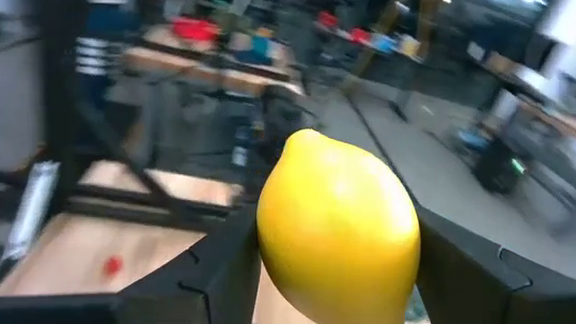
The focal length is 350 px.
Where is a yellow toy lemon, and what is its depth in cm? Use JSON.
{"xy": [336, 211], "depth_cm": 8.3}
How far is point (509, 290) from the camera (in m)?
0.061
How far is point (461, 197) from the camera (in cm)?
304.5
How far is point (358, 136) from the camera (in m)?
3.534
